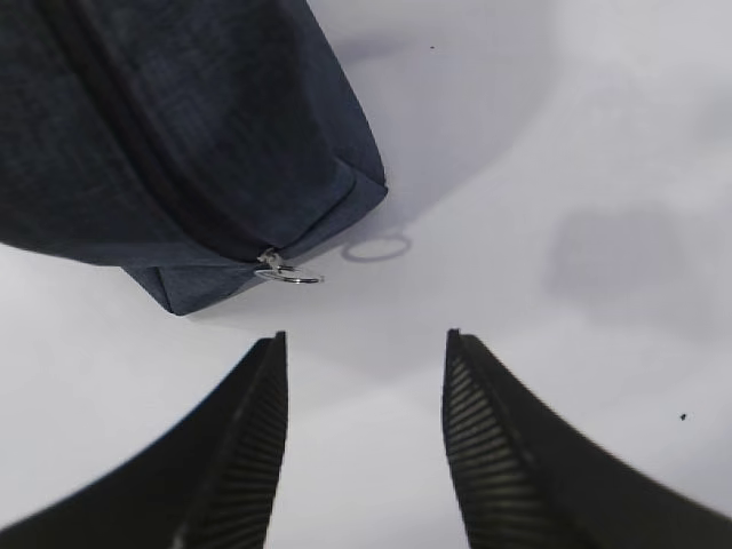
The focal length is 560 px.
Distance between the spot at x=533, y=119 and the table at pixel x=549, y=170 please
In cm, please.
3.4 centimeters
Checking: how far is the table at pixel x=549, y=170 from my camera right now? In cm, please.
33.8 centimeters
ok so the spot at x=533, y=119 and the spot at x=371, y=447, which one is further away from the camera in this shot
The spot at x=533, y=119
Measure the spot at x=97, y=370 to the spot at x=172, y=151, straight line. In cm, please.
19.2 centimeters
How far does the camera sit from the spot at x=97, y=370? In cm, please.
29.6 centimeters
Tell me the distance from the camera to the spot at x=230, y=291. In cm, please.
30.0 centimeters
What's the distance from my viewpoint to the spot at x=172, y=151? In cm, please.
15.0 centimeters
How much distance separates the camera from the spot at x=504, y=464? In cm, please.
7.7 centimeters
